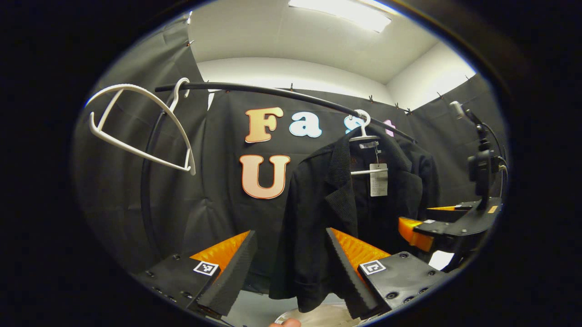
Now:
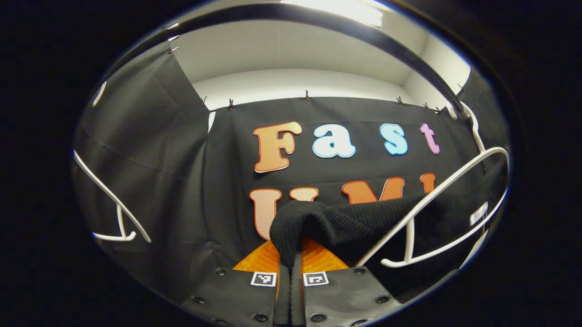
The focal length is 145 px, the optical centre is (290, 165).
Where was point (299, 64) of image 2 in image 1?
[292, 54]
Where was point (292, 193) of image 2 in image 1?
[271, 159]
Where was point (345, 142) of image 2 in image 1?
[314, 126]
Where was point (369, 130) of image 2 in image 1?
[336, 119]
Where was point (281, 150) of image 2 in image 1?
[266, 127]
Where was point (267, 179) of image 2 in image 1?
[253, 147]
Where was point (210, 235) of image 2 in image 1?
[205, 193]
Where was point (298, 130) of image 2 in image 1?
[280, 114]
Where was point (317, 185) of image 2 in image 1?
[289, 154]
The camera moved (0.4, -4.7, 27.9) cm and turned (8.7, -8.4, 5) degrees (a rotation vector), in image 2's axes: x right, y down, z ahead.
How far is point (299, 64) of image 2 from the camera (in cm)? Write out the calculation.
In image 1: (292, 54)
Lens distortion: too large to triangulate
Depth ≈ 149.7 cm
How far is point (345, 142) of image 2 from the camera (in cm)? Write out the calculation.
In image 1: (314, 126)
Lens distortion: too large to triangulate
Depth ≈ 74.7 cm
